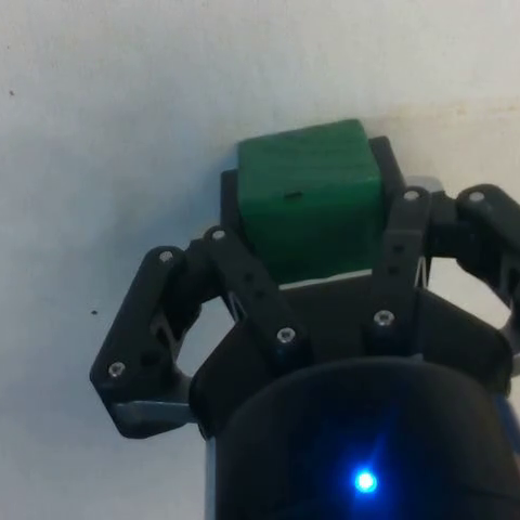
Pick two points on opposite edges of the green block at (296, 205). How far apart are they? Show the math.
Physical span ~ 4.9 cm
Edge pixels: (239, 216), (385, 190)
Span in pixels = sqrt((385 - 239)**2 + (216 - 190)**2) = 148 px
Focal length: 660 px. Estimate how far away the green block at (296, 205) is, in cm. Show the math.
Distance = focal length * physical span / span in pixels = 660 * 4.9 / 148 = 21.9 cm
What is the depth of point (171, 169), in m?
0.28
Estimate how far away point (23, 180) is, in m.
0.28
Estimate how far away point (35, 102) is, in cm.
26.1
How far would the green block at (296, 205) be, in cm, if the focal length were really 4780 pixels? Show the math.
Distance = focal length * physical span / span in pixels = 4780 * 4.9 / 148 = 158.3 cm
